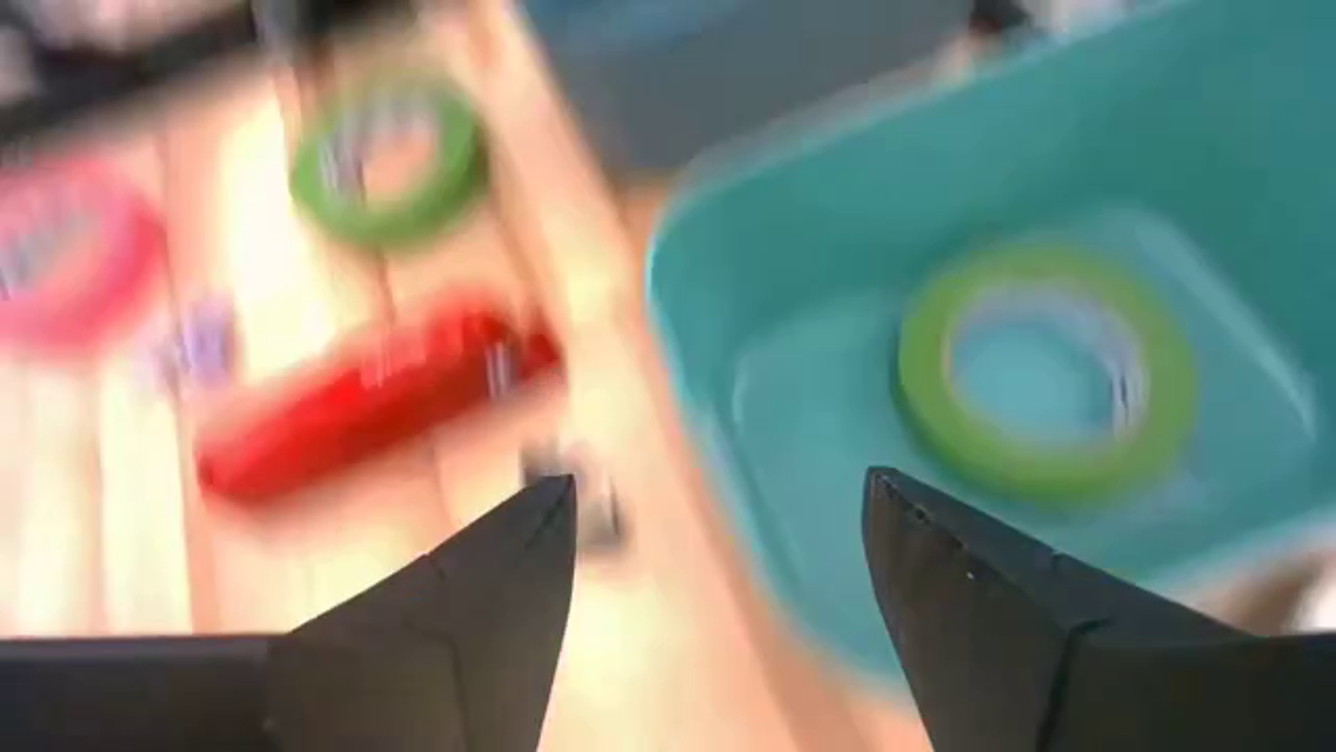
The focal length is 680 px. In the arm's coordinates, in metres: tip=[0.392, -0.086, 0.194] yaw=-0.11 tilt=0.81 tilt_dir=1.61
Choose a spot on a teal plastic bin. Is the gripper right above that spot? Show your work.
Teal plastic bin: at (1134, 143)
Where the gripper would land: (750, 579)
Gap right in the image: about 0.182 m
Gap up in the image: about 0.196 m
Image right, in the arm's axes = (cos(yaw), sin(yaw)) = (cos(-0.11), sin(-0.11)) = (0.994, -0.110)
Image up, in the arm's axes = (-sin(yaw), cos(yaw)) = (0.110, 0.994)
Move = gap right * image right + gap up * image up = 0.182 * (0.994, -0.110) + 0.196 * (0.110, 0.994) = (0.202, 0.175) m
New position = tip + move = (0.392, -0.086) + (0.202, 0.175) = (0.594, 0.089) m
Distance to move = sqrt(0.202^2 + 0.175^2) = 0.267 m
Lined up (within 0.02 m)? 0.267 >= 0.02, so no
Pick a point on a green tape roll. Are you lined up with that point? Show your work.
Green tape roll: at (1046, 280)
Where the gripper would land: (750, 579)
Gap right in the image: about 0.140 m
Gap up in the image: about 0.143 m
Image right, in the arm's axes = (cos(yaw), sin(yaw)) = (cos(-0.11), sin(-0.11)) = (0.994, -0.110)
Image up, in the arm's axes = (-sin(yaw), cos(yaw)) = (0.110, 0.994)
Move = gap right * image right + gap up * image up = 0.140 * (0.994, -0.110) + 0.143 * (0.110, 0.994) = (0.155, 0.127) m
New position = tip + move = (0.392, -0.086) + (0.155, 0.127) = (0.547, 0.041) m
Distance to move = sqrt(0.155^2 + 0.127^2) = 0.200 m
Lined up (within 0.02 m)? 0.200 >= 0.02, so no
